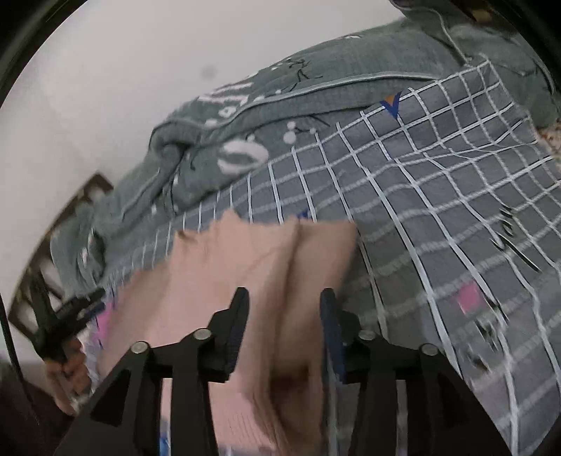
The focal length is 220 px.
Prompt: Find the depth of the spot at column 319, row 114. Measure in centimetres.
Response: 29.9 centimetres

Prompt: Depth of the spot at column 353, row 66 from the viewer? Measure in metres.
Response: 0.251 metres

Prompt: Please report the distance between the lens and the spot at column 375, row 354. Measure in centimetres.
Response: 6.6 centimetres

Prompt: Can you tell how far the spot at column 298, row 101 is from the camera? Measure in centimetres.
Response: 29.4 centimetres

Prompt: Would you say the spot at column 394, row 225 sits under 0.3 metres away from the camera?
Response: Yes

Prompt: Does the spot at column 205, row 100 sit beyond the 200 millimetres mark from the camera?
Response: Yes

